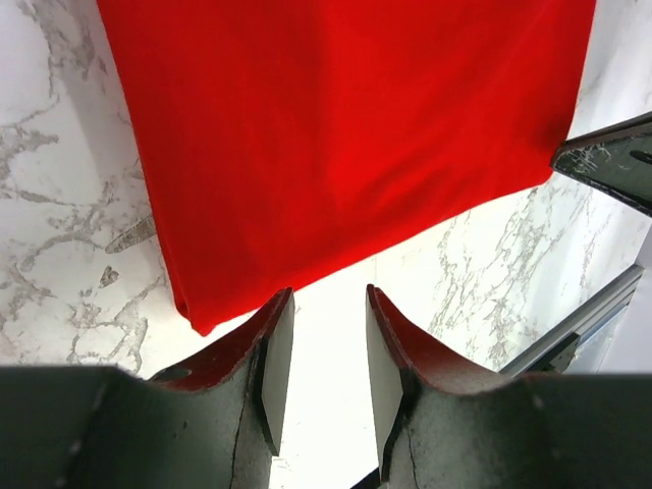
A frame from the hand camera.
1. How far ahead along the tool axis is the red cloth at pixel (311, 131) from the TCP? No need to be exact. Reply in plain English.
0.05 m more.
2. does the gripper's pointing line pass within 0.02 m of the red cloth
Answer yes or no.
No.
